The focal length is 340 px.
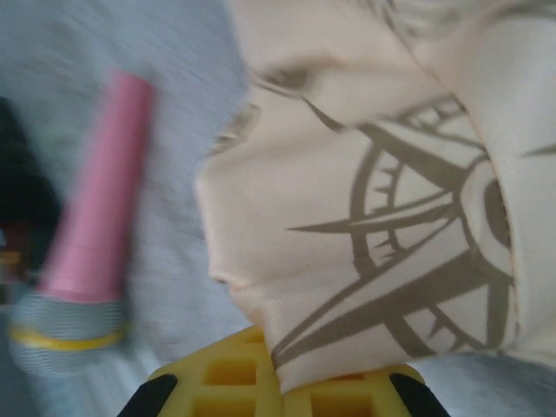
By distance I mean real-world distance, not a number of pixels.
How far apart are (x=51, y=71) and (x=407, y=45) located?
0.278 meters

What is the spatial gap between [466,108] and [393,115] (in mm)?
23

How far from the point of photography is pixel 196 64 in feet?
0.609

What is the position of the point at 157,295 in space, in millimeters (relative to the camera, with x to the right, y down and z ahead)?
(-71, 51, 199)

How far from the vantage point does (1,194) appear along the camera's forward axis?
26.0 cm

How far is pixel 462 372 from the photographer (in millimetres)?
116

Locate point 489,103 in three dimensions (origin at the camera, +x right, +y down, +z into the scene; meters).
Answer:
(0.060, -0.030, 0.096)

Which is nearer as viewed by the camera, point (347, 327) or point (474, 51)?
point (347, 327)

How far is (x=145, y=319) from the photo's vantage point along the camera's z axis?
20.4cm

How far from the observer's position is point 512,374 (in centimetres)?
10.9

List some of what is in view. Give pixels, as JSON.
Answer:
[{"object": "t-shirt", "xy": [391, 218]}]

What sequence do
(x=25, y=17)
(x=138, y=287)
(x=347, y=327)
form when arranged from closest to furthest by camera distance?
(x=347, y=327) < (x=138, y=287) < (x=25, y=17)

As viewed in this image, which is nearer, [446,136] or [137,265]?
[446,136]

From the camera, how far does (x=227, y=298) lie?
0.562 feet

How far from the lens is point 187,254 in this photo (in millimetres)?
187

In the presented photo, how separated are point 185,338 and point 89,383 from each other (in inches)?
4.19

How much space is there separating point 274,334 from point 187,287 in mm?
130

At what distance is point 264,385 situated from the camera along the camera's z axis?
6.1cm
